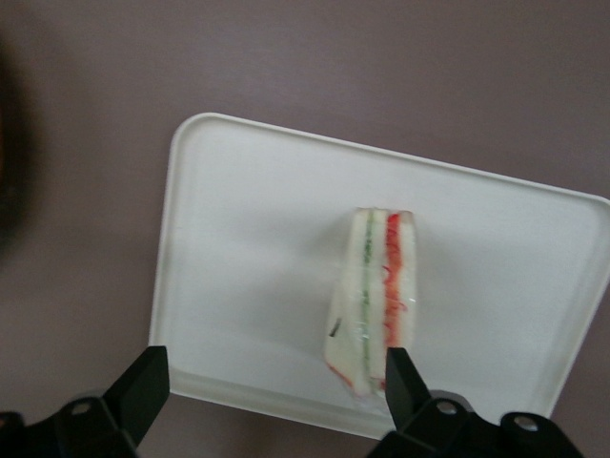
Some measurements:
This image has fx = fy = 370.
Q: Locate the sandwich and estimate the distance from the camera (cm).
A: [376, 296], 26.1cm
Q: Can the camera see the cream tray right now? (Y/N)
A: Y.
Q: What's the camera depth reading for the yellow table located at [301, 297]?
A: I can't see the yellow table here.
